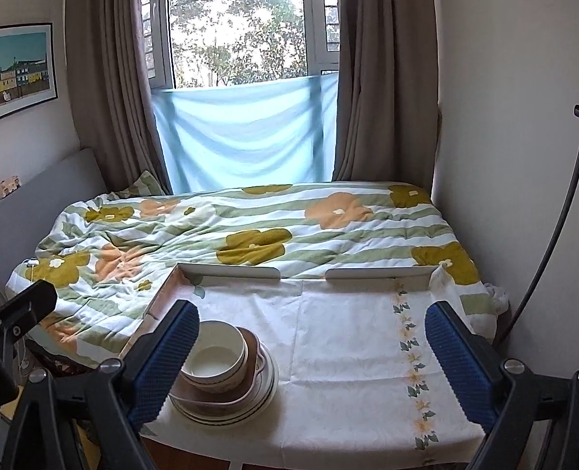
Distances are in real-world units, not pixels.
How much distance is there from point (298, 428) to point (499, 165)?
0.992m

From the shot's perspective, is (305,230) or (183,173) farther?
(183,173)

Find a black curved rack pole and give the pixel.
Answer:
[562,222]

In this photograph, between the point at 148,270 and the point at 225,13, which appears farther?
the point at 225,13

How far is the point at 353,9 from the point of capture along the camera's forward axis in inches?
44.22

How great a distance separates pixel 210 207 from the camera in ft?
4.241

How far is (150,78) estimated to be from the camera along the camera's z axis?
4.840ft

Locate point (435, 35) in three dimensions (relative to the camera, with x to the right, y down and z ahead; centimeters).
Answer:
(71.5, -99.9, 109.0)

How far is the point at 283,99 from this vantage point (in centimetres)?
150.8

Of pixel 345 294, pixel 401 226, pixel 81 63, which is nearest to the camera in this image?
pixel 345 294

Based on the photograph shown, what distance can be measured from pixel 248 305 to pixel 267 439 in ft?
0.931

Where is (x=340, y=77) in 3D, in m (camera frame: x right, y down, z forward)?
(0.251, -0.796, 1.325)

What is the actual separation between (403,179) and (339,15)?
96.8 cm

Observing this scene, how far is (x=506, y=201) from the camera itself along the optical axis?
792 mm

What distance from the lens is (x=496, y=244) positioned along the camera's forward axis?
87.1 centimetres

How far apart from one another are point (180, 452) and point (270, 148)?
1536mm

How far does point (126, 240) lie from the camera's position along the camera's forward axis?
1.112 m

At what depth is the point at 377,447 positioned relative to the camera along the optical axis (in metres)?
0.308
